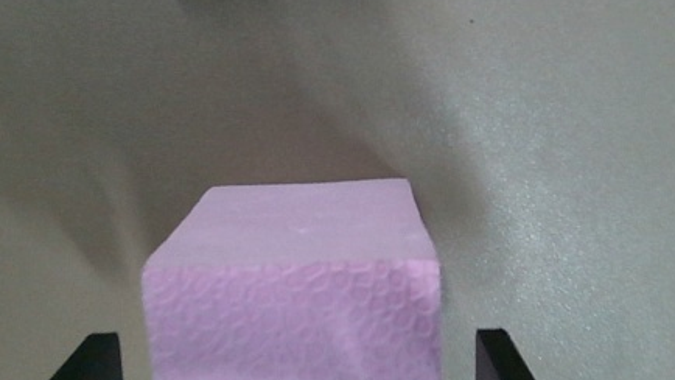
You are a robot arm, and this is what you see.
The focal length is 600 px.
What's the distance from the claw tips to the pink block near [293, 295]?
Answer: Approximately 5.1 centimeters
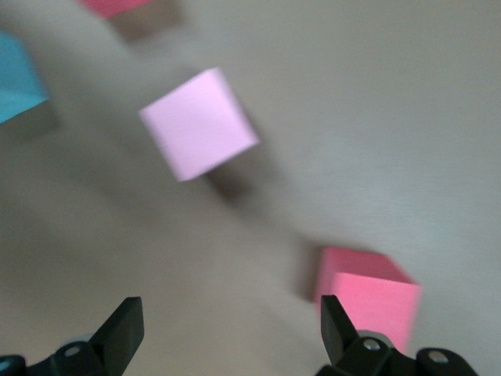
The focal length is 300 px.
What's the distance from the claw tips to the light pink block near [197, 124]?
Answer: Approximately 11.9 centimeters
